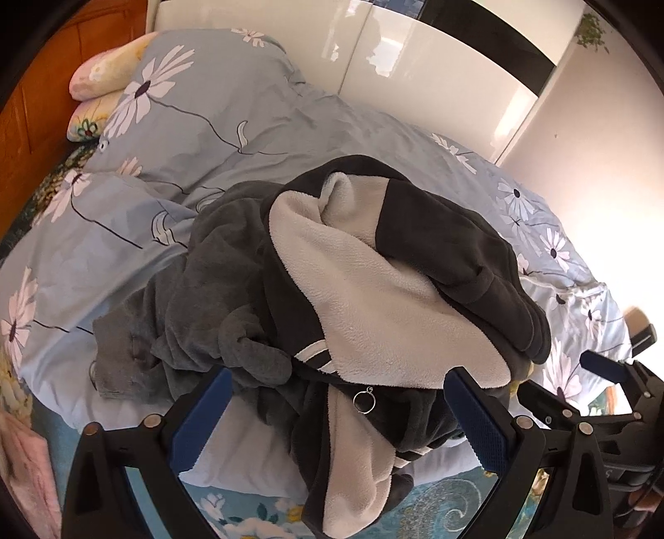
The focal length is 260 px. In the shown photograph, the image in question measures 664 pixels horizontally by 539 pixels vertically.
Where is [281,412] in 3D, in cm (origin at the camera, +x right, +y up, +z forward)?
(-4.8, -11.5, 19.9)

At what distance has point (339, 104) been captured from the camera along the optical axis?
1.960 ft

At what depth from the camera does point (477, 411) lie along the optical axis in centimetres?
7.4

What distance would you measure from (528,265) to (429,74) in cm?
83.2

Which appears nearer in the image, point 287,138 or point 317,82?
point 287,138

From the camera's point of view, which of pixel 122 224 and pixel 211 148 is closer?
pixel 122 224

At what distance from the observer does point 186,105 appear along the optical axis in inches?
13.39

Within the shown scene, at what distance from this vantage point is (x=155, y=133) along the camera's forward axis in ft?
0.96

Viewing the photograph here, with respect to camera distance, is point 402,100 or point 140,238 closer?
point 140,238

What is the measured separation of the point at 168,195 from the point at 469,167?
73.1 cm

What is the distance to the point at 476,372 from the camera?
14.4 cm

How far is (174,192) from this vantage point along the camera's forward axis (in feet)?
1.02

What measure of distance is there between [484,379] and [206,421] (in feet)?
0.54

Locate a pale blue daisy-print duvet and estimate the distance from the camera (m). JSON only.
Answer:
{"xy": [249, 137], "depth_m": 0.406}

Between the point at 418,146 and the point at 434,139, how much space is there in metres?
0.12

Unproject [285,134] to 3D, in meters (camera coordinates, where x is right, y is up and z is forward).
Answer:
(-0.101, 0.295, 0.439)

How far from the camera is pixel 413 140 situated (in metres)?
0.59

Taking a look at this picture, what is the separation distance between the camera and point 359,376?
14.2cm
